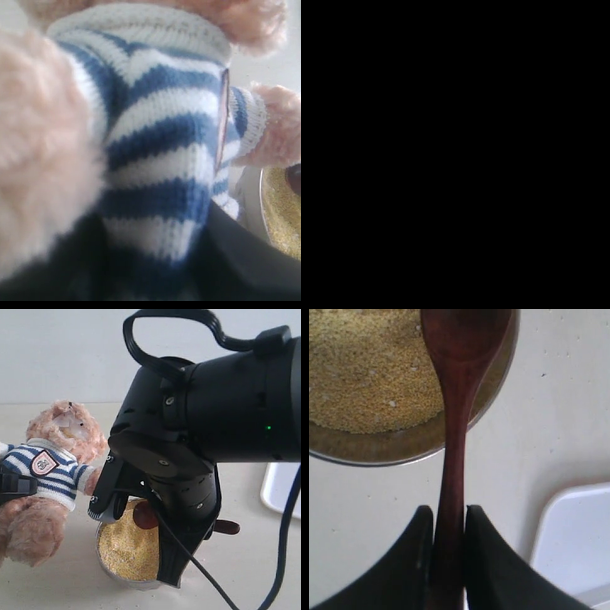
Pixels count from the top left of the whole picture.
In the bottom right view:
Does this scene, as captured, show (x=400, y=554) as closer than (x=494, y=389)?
Yes

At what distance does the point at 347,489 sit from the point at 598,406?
0.24 m

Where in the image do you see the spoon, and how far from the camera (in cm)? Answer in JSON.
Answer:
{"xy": [455, 434], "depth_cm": 10.9}

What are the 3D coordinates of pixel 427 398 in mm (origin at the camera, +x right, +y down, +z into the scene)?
(-19, -36, 179)

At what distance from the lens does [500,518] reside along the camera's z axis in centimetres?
30.7

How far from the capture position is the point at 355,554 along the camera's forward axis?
0.833ft

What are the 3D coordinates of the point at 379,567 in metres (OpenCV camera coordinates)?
(-0.020, 0.026, 0.077)

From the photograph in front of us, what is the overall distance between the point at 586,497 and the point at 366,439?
0.27 meters

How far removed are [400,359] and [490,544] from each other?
4.57 inches

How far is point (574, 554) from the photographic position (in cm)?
38.2

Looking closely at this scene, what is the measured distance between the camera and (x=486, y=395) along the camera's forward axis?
17.3 cm

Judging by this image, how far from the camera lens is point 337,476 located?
0.22 m

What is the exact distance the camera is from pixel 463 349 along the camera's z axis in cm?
11.6

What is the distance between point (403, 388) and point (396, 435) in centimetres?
2.7

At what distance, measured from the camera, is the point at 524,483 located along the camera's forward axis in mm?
302

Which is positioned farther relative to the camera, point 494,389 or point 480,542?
point 494,389

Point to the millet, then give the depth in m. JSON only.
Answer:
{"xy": [346, 371], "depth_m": 0.161}

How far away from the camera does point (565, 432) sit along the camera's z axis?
29.6 centimetres

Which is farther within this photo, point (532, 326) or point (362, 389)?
point (532, 326)

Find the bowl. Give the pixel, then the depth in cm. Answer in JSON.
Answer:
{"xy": [376, 449], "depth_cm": 16.7}
